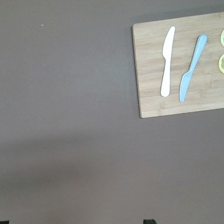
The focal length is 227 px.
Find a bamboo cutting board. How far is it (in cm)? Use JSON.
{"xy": [201, 88], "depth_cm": 59.3}
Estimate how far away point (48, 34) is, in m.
0.582
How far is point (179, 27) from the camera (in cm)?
56.8
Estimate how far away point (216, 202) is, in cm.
66.3
